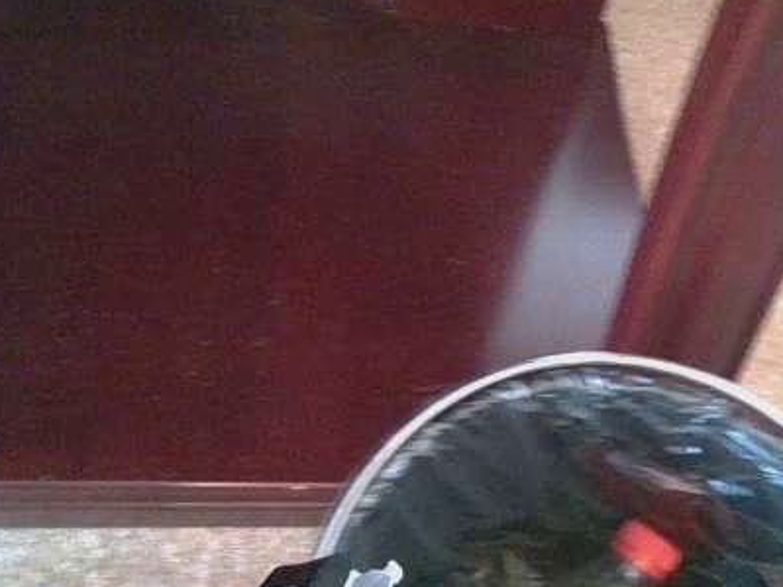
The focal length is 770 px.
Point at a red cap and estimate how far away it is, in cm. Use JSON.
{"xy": [648, 546], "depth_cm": 41.2}
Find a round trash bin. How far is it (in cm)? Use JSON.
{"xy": [468, 415], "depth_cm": 29.0}
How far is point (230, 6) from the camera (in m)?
0.624
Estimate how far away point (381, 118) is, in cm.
60.6
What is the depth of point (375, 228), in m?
0.557
